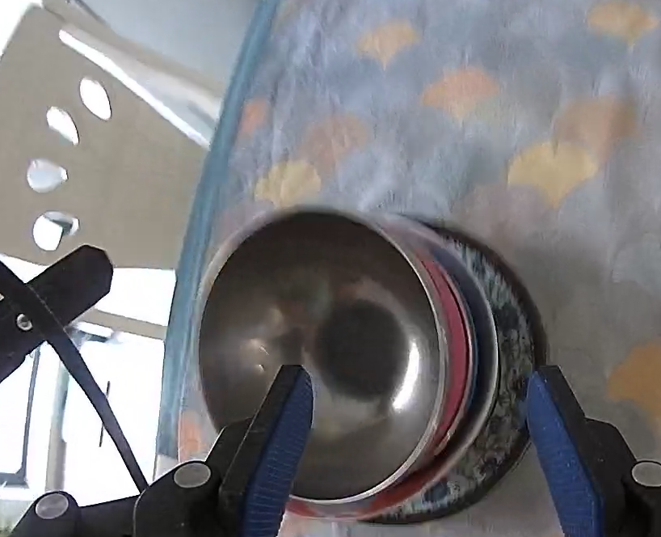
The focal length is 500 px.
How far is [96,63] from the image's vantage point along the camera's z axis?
1.782 ft

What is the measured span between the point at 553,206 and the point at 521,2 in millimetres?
187

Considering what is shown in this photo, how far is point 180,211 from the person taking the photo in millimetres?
618

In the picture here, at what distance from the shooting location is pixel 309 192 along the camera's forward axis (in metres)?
0.363

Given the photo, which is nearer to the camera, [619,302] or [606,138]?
[619,302]

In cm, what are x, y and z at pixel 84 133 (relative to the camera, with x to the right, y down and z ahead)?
(-30.0, -15.5, 52.9)

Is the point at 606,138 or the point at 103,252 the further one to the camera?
the point at 606,138

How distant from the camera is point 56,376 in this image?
1550 mm

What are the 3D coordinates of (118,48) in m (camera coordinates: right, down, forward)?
(-0.285, -0.276, 0.559)

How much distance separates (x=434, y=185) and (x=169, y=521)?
0.926 ft

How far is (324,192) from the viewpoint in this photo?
1.172 ft

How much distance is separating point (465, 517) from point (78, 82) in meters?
0.596

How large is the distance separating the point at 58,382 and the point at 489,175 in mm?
1706

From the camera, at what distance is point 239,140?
41.1cm

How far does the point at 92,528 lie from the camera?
0.239ft

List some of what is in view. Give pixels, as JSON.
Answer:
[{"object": "red-striped bowl", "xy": [456, 326]}, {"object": "dark patterned plate", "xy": [508, 350]}]

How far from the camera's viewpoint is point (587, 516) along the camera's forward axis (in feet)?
0.222

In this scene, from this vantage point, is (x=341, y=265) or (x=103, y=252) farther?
(x=341, y=265)
